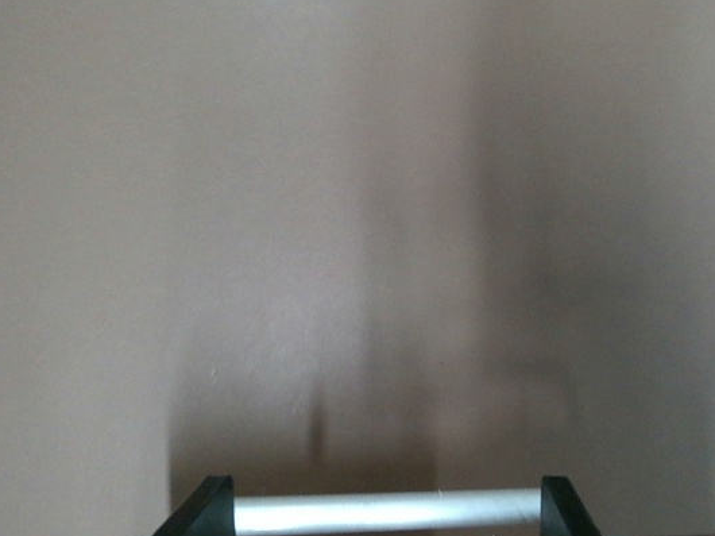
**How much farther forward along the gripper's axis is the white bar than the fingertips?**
93 millimeters

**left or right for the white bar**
left

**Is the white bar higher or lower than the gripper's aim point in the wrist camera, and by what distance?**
down 61 millimeters

